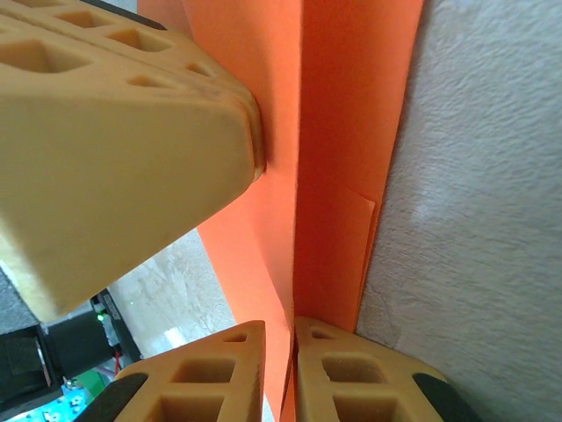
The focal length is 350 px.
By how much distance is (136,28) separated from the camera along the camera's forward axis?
6.8 centimetres

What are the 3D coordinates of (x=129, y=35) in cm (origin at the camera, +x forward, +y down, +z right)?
(6.6, -3.3, -2.9)

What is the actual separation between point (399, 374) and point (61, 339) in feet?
1.34

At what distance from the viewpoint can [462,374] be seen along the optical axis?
6.0cm

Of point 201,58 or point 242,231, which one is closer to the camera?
point 201,58

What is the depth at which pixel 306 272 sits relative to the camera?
0.08 meters

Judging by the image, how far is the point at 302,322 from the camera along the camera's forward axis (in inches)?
3.42

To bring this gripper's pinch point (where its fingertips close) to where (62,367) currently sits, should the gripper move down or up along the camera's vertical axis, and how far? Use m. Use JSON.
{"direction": "down", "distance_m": 0.132}

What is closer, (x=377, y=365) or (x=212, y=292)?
(x=377, y=365)

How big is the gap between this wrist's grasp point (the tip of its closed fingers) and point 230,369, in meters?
0.03

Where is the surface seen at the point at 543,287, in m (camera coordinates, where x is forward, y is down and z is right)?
(0.046, 0.011, 0.036)

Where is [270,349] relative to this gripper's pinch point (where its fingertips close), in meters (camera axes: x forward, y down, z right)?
(0.011, 0.009, -0.003)

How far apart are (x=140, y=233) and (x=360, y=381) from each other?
5.4 cm

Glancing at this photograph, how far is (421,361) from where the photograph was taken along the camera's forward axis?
67 millimetres

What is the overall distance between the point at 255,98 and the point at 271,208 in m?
0.02

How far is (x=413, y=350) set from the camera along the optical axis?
67mm

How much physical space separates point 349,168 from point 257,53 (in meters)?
0.03

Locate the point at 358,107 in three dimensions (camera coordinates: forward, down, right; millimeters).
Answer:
(57, -17, 13)

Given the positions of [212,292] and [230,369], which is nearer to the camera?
[230,369]

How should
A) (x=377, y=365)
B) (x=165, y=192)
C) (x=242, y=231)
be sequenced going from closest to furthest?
1. (x=165, y=192)
2. (x=377, y=365)
3. (x=242, y=231)

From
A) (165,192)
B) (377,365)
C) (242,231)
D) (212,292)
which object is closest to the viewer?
(165,192)

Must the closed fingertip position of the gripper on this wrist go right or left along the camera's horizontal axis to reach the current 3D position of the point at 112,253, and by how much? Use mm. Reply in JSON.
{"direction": "left", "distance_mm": 24}

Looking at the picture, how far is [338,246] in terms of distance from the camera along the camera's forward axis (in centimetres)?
7.0

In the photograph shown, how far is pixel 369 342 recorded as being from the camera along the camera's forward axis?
76 mm

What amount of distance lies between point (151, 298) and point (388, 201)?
0.22 metres

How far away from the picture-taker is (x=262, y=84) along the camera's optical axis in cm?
6.1

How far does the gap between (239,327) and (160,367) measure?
23mm
